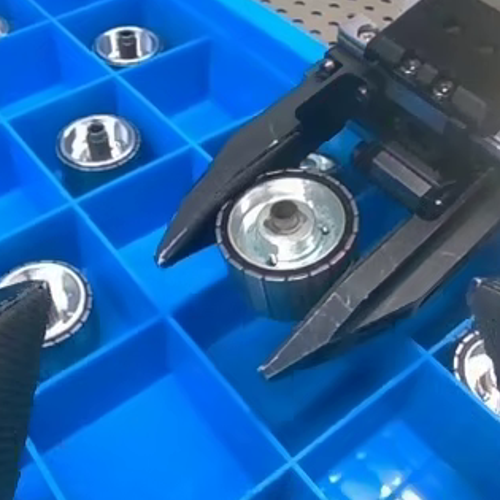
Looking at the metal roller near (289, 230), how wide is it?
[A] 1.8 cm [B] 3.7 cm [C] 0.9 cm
B
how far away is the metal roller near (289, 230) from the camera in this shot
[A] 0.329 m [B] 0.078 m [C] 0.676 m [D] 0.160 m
D
